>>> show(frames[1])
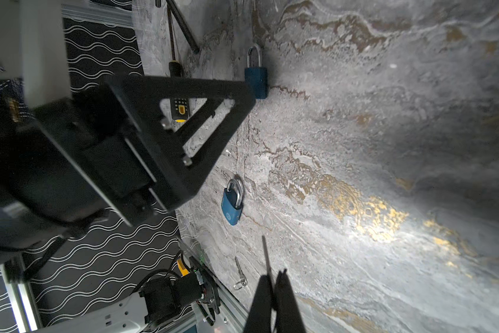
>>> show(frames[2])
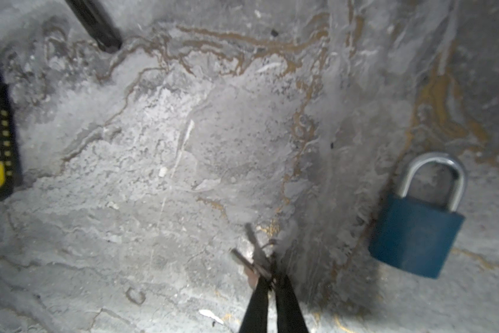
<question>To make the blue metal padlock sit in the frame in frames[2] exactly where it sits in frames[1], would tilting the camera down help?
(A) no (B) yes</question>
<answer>B</answer>
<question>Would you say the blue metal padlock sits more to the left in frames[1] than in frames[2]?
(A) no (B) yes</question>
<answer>B</answer>
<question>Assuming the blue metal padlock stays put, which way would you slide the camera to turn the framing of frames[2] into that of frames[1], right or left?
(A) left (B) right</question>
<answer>B</answer>
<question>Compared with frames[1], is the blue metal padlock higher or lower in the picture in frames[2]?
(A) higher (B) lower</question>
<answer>B</answer>
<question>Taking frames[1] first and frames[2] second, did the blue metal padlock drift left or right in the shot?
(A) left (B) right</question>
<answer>B</answer>
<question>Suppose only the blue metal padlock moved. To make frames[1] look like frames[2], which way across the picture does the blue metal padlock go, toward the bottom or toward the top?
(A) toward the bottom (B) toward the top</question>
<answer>A</answer>
